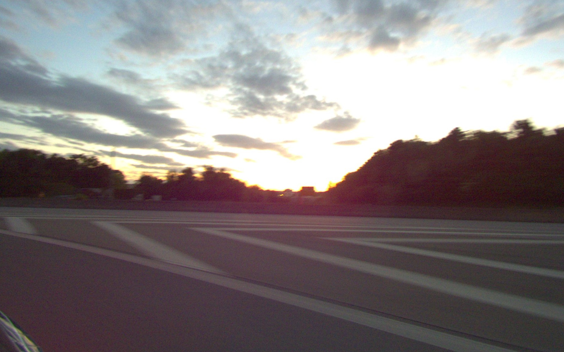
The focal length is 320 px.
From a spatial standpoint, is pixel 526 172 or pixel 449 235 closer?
pixel 449 235

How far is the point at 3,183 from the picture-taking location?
7492 centimetres

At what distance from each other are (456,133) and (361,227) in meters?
64.9

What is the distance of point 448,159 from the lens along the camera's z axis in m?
54.5

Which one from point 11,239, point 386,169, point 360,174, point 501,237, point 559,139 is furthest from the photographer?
point 360,174

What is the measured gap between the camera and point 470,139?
66643mm

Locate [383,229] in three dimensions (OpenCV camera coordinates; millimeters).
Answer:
(3357, 1729, 10705)

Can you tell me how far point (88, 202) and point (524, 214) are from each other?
35732mm

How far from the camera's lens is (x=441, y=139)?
2699 inches

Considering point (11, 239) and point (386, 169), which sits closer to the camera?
point (11, 239)

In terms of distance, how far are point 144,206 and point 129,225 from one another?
19311mm

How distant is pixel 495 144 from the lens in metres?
50.9

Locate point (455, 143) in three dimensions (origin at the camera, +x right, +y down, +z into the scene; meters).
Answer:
(33.63, -6.19, 63.08)

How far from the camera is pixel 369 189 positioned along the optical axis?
62.7 m

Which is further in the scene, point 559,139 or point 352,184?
point 352,184

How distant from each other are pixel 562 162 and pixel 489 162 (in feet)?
33.1

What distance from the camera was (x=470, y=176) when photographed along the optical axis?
175ft

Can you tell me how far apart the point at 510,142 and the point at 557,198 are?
9.61m

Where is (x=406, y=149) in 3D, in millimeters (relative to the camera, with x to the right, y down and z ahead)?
(25230, -5263, 65761)

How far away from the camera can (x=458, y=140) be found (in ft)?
207

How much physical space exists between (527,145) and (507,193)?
9581 mm

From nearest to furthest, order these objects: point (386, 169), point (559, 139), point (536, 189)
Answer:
1. point (536, 189)
2. point (559, 139)
3. point (386, 169)

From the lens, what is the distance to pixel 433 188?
5338cm
